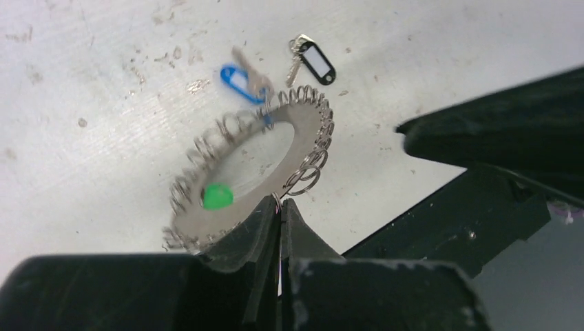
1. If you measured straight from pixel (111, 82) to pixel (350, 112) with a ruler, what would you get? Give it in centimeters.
Around 22.8 centimeters.
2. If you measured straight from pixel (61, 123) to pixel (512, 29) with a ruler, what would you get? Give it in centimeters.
Around 50.5 centimeters.
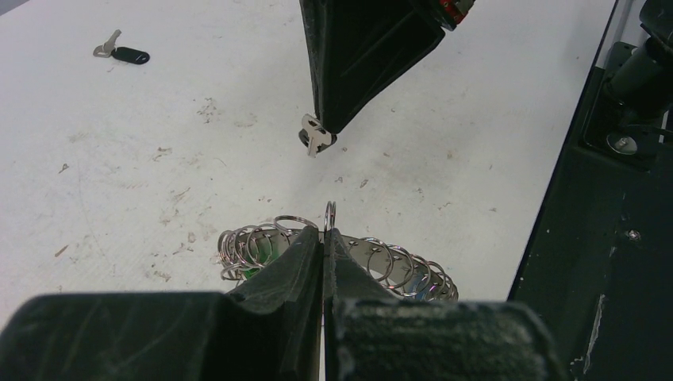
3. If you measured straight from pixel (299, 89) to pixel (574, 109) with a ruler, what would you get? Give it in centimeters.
Around 31.9 centimeters.
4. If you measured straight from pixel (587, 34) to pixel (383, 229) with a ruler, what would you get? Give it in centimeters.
Around 41.8 centimeters.
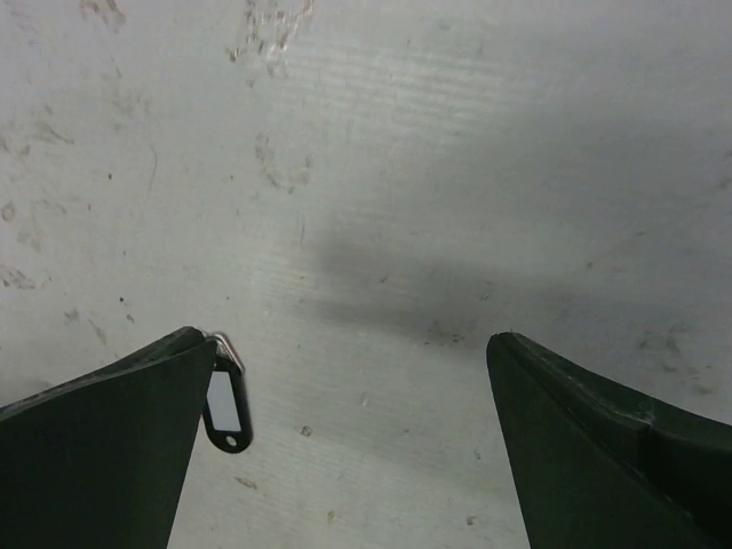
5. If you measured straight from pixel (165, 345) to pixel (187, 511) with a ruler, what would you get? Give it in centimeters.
Around 16.8 centimeters.
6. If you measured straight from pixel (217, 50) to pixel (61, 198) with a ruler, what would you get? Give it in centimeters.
Around 10.0 centimeters.
